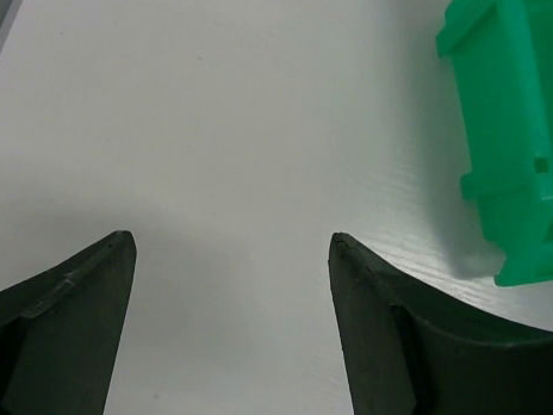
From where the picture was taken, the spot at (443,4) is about 11.9 in away.
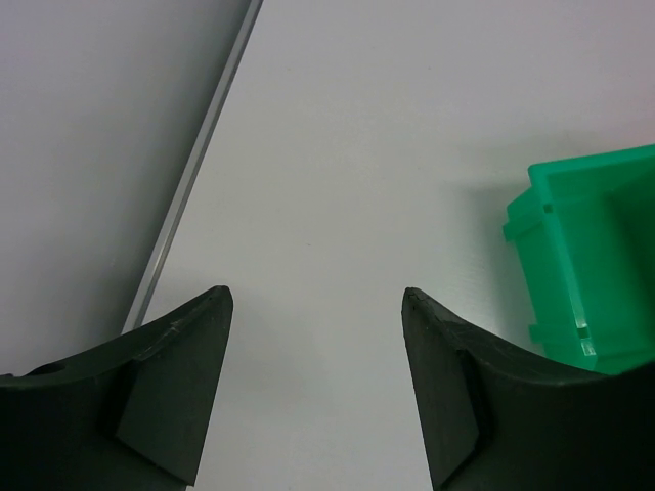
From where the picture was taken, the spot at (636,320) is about 13.0 in away.
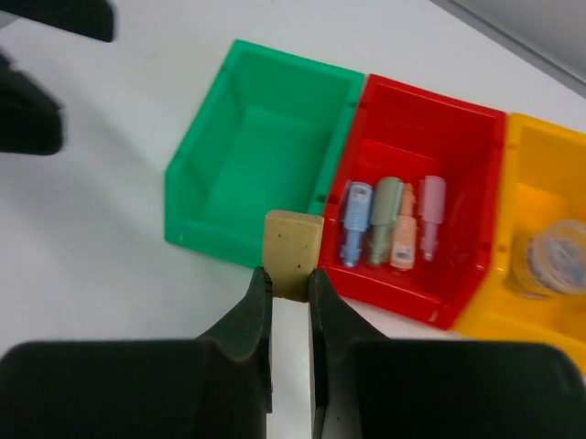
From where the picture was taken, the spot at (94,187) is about 13.5 in away.
